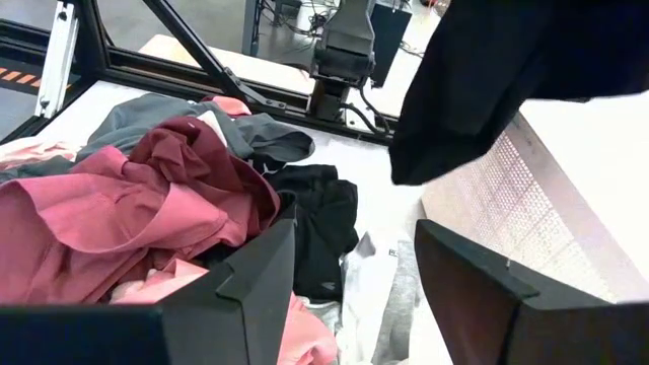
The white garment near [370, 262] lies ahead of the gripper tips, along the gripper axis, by seven inches.
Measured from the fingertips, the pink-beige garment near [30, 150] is fourteen inches away.
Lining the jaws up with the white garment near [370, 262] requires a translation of one inch right and five inches down.
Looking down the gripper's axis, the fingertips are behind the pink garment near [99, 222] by five inches.
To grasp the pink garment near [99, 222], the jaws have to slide left.
